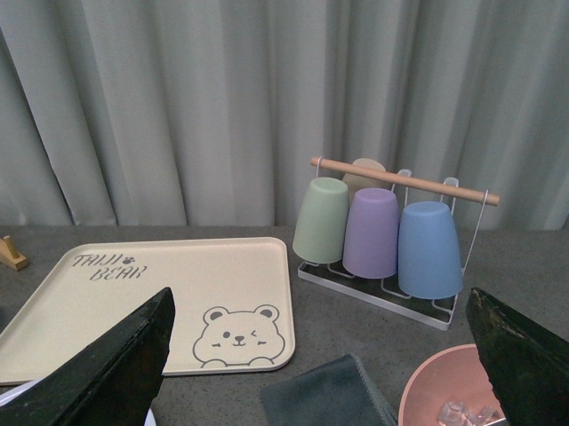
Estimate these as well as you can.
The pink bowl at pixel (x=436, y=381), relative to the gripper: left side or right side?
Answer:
right
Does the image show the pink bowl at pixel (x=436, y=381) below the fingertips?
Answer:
yes
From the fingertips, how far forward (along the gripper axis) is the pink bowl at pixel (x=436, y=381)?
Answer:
5.1 inches
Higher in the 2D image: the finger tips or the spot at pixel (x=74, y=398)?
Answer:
the finger tips
